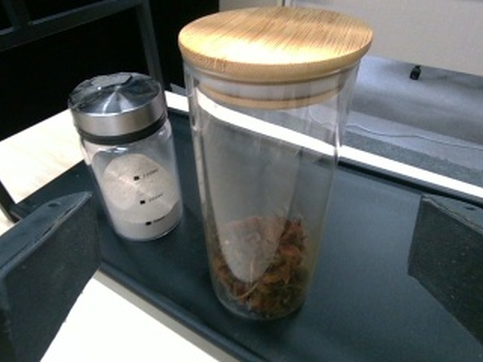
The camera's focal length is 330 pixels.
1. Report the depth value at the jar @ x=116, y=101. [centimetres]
Its depth is about 18.5 centimetres.
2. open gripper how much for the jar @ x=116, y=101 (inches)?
Maybe 2.1 inches.
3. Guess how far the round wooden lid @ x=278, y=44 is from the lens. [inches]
The camera is 4.1 inches from the round wooden lid @ x=278, y=44.
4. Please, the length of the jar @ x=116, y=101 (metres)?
I'd guess 0.117 metres.
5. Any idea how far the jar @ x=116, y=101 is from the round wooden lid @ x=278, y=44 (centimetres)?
Around 11.1 centimetres, point to point.
